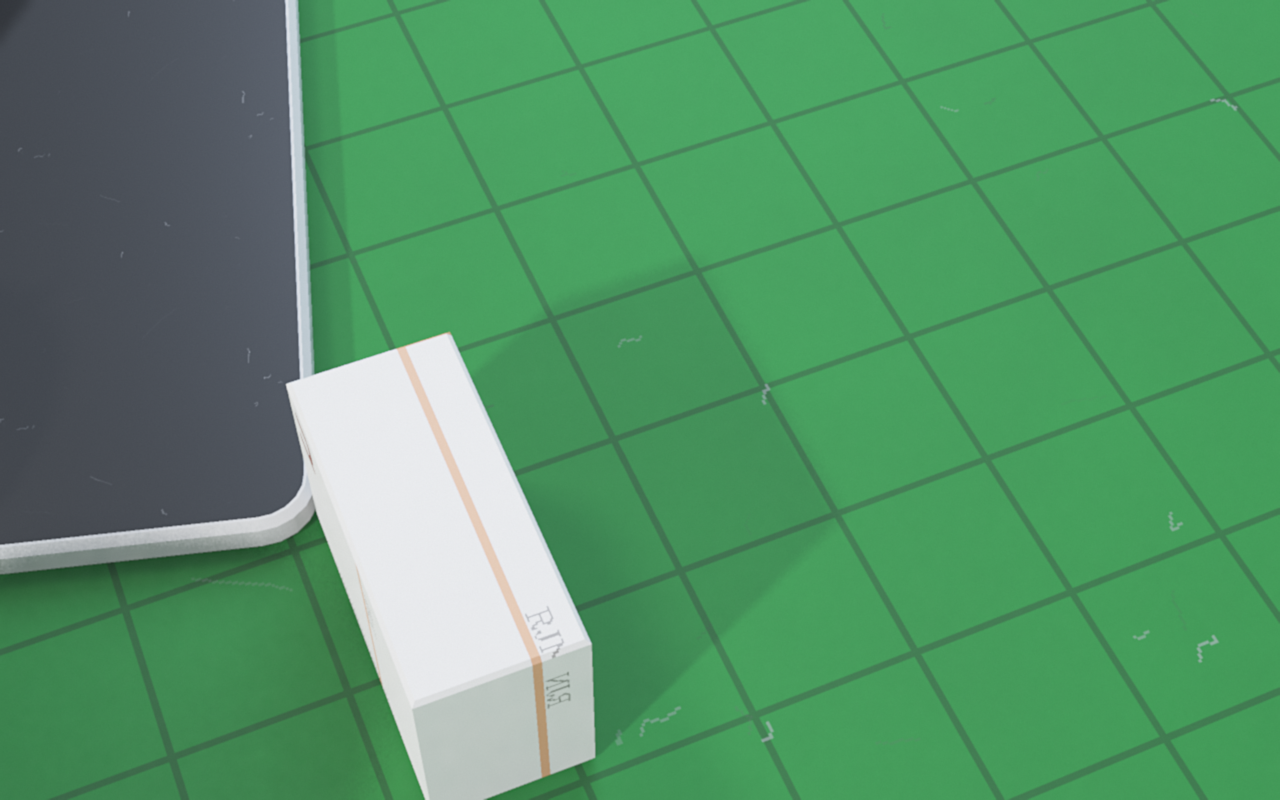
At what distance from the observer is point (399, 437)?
333 millimetres

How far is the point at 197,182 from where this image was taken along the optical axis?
1.349 feet

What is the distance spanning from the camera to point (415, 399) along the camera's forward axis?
33.8cm

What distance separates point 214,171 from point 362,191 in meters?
0.03

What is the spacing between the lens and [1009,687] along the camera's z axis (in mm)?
353

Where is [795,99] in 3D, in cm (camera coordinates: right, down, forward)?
(3.4, -6.6, 43.7)

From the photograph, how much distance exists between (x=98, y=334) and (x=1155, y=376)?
0.21 m

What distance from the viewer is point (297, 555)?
368mm

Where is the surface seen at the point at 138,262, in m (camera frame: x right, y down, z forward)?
(-0.100, -0.027, 0.399)

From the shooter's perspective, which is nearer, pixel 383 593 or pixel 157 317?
pixel 383 593

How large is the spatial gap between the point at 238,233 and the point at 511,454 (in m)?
0.07

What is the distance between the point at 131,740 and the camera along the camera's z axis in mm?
346

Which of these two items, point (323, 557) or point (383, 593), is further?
point (323, 557)

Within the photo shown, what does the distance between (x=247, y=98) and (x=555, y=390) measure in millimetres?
98

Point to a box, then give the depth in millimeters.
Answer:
[446, 572], 318 millimeters

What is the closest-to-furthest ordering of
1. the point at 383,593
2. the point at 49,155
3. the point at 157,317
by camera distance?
1. the point at 383,593
2. the point at 157,317
3. the point at 49,155

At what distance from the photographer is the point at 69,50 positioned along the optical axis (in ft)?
1.42

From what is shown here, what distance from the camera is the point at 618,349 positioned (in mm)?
396
